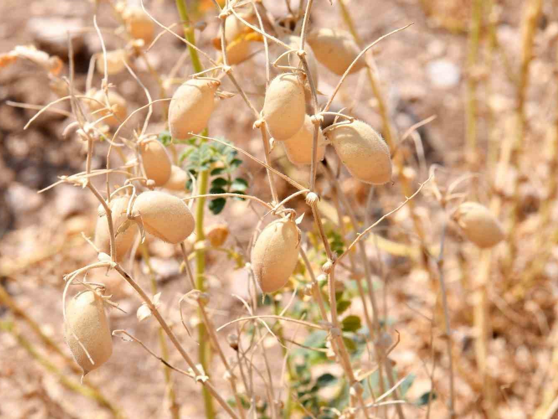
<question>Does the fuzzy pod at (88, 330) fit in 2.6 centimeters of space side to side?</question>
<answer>yes</answer>
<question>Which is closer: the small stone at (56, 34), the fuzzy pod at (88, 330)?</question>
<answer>the fuzzy pod</answer>
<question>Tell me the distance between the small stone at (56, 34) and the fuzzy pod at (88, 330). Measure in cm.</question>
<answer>37.6 centimeters</answer>
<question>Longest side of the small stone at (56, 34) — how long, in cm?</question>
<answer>3.6 centimeters</answer>
